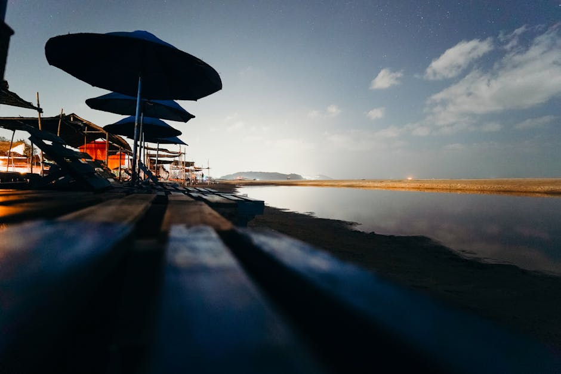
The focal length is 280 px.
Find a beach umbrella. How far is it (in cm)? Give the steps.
Location: (133, 65)
Edges: (45, 47), (221, 83)
Span in pixels = sqrt((221 - 45)^2 + (83 - 47)^2) = 180 px
Physical span: about 228.7 cm
Distance = focal length * physical span / span in pixels = 280 * 228.7 / 180 = 355.8 cm
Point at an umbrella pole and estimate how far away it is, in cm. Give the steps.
Location: (135, 132)
Edges: (133, 184), (139, 75)
Span in pixels = sqrt((139 - 133)^2 + (184 - 75)^2) = 109 px
Physical span: about 155.7 cm
Distance = focal length * physical span / span in pixels = 280 * 155.7 / 109 = 400.0 cm
